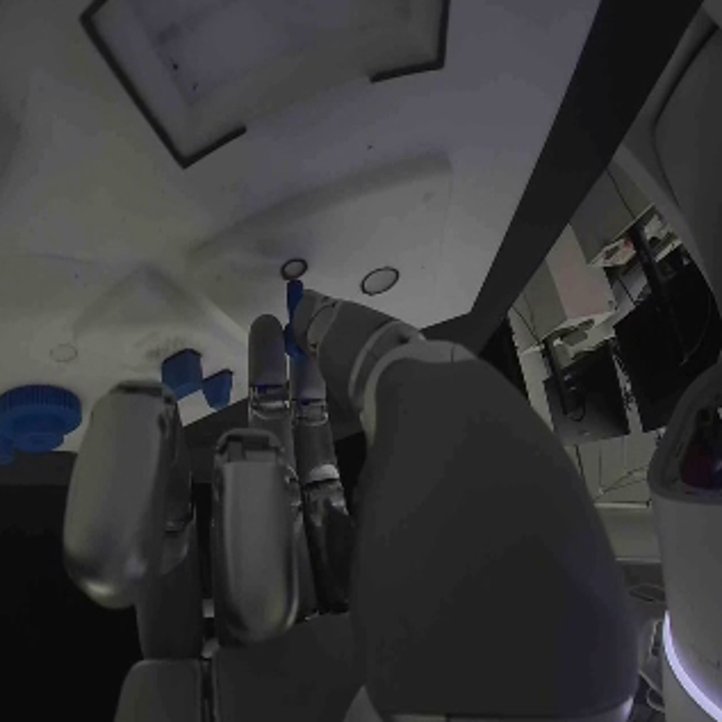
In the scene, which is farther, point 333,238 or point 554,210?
point 554,210

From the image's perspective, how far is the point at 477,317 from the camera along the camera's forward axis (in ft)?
1.00

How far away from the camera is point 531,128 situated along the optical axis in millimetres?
112

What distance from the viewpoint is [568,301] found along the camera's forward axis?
1286 millimetres

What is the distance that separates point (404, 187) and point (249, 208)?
5.9cm

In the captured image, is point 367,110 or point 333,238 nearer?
point 367,110

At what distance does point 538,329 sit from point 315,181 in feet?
5.31

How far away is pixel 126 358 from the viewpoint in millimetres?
143

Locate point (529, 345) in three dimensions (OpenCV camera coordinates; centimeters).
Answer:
(89.7, -9.5, 151.2)

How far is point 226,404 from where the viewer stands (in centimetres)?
20.0

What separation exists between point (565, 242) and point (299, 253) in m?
1.63

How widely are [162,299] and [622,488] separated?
407.1 centimetres

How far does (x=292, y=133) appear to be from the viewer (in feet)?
0.30

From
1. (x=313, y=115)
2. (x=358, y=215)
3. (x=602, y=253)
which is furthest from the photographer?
(x=602, y=253)

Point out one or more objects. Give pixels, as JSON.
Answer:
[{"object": "peg", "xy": [294, 306]}]

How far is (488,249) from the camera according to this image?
0.19 meters

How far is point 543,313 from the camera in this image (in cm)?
138.4

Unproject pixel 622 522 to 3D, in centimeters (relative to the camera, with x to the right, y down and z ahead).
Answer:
(307.6, 136.0, 257.0)
